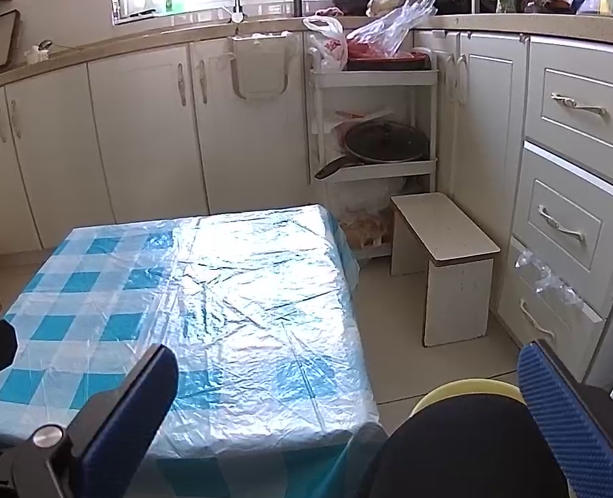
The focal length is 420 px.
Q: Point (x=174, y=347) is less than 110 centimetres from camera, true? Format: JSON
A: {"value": true}
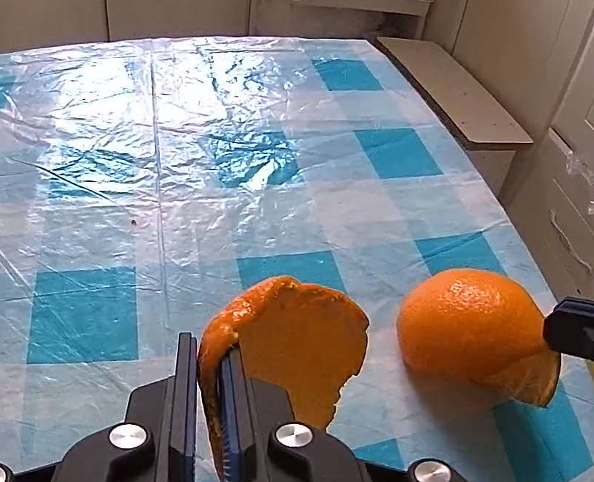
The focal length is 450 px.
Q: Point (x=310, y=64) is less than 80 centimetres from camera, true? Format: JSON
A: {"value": true}
